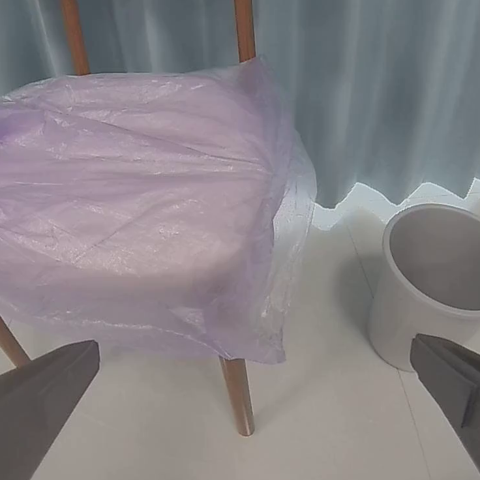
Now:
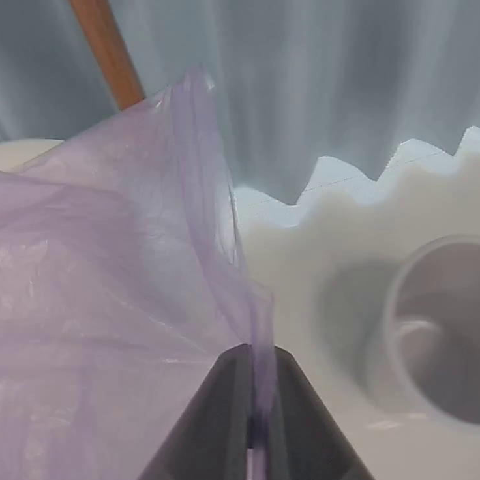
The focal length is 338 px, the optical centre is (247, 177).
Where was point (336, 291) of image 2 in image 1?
[353, 271]
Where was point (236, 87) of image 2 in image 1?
[302, 106]
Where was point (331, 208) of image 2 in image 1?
[359, 219]
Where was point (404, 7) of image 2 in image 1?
[419, 65]
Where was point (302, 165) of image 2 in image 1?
[341, 176]
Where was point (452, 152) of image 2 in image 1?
[462, 195]
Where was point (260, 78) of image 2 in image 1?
[320, 99]
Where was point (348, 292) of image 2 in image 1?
[362, 273]
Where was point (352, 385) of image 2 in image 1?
[356, 337]
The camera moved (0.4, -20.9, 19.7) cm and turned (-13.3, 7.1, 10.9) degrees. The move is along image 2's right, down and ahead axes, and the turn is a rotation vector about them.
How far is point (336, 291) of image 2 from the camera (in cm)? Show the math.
Match in image 1: (353, 271)
Lens distortion: too large to triangulate
Depth ≈ 58.2 cm
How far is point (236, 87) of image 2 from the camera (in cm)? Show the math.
Match in image 1: (302, 106)
Lens distortion: small
Without the rotation = (302, 106) rotated by (13.3, -7.1, -10.9) degrees = (239, 14)
Parallax in y = 14 − 87 = -73 px
Pixels from centre = 14 − 177 = -163 px
Depth = (focal length × move down − pixels from centre × move ahead) ÷ parallax = (338 × (-20.9) − (-163) × 19.7) ÷ (-73) = (-7064.2 − (-3211.1)) ÷ (-73) = -3853.1 ÷ (-73) = 52.8 cm
